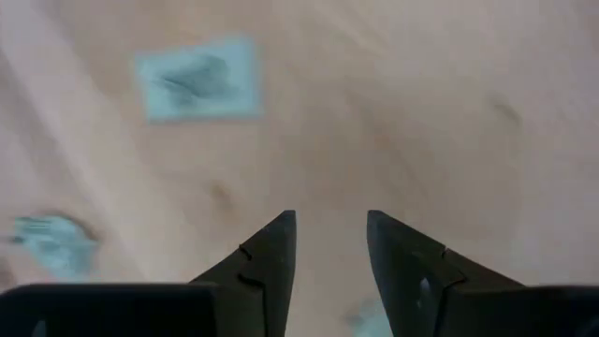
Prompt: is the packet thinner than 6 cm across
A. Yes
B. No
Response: A.

